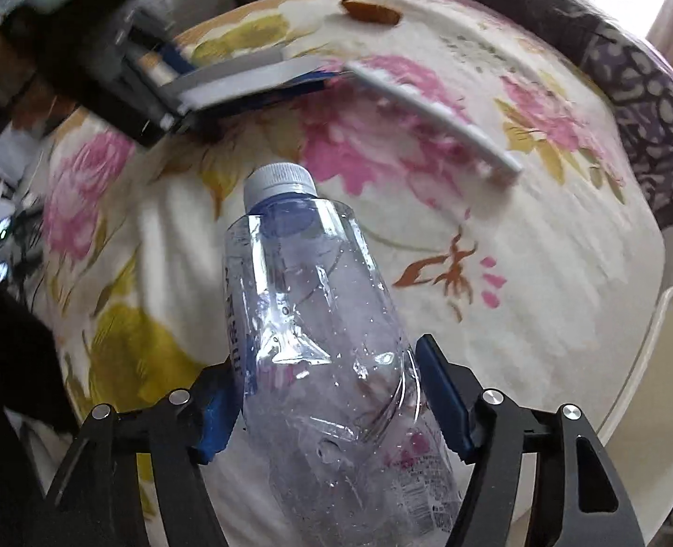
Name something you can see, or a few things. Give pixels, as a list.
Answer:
- clear plastic bottle [324, 346]
- white bin [668, 384]

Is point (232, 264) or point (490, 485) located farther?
point (232, 264)

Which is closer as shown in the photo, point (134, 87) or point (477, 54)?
point (134, 87)

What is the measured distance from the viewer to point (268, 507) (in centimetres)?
10.1

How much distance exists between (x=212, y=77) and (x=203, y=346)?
175mm

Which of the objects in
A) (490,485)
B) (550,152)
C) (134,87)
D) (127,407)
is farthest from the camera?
(550,152)

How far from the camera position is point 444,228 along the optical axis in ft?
0.47

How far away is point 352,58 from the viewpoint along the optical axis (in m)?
0.20

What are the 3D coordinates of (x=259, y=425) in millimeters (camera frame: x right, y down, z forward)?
(-24, 48, 81)

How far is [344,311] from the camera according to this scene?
9.4cm

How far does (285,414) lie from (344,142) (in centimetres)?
15.1

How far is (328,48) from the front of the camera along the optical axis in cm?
21.0

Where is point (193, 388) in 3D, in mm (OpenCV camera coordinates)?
(-46, 37, 80)

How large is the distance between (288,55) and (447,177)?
0.19m

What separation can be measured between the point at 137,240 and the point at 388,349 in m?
0.16

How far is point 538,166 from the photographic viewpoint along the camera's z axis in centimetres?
15.3

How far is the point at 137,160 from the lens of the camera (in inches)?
6.99

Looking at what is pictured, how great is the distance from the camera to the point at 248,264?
3.97 inches
